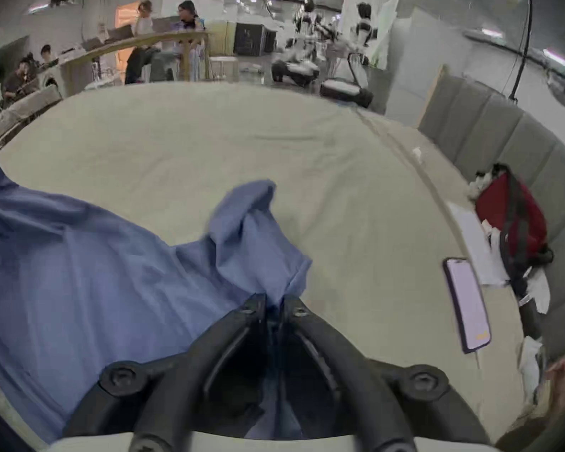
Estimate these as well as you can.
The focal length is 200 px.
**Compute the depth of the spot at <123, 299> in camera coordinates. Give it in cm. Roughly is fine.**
13

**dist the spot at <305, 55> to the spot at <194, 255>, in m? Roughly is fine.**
3.82

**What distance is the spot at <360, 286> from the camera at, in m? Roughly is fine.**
0.22

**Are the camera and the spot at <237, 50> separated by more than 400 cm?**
yes

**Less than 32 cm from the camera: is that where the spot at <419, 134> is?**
no

